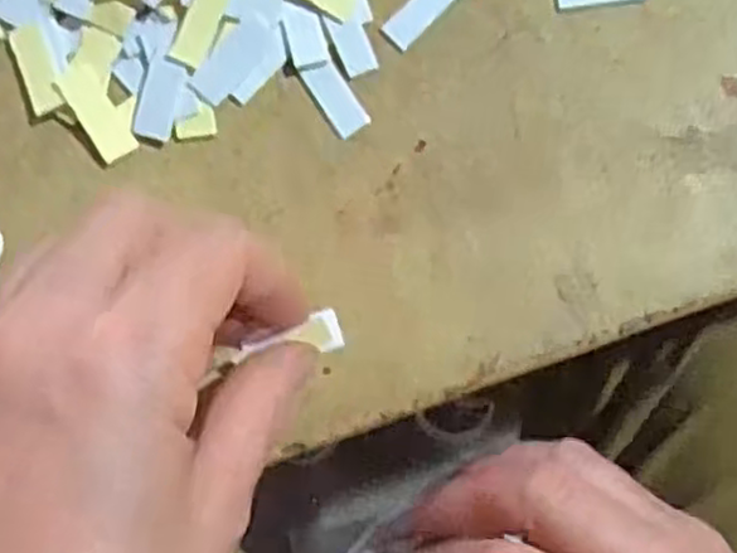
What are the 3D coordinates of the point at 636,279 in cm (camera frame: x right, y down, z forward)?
(8.1, 0.1, 26.0)

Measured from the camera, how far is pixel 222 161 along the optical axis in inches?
10.53

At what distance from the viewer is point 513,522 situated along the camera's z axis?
23.3 cm

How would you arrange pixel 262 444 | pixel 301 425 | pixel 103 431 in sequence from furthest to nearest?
pixel 301 425 → pixel 262 444 → pixel 103 431

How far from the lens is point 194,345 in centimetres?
19.6

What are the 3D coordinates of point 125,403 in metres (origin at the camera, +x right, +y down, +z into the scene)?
(-0.049, 0.026, 0.183)

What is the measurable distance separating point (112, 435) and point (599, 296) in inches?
5.73

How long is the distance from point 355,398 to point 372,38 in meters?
0.109

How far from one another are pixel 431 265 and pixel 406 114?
0.154 ft

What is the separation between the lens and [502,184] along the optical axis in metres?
0.266

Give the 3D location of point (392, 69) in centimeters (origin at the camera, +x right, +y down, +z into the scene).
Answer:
(0.8, -6.3, 27.1)

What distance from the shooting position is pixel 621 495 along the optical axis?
237mm

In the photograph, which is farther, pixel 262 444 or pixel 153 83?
pixel 153 83

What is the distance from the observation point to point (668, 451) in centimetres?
38.5

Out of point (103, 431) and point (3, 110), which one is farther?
point (3, 110)

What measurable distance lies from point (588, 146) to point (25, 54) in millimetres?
170

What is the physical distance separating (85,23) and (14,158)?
45mm

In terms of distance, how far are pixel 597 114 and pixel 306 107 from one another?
8.9 cm

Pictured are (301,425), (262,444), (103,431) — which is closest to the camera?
(103,431)

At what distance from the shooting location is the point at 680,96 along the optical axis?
268 millimetres

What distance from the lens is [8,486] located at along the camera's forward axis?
0.583 feet

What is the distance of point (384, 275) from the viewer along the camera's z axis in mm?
263

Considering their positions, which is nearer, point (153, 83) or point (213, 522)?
point (213, 522)
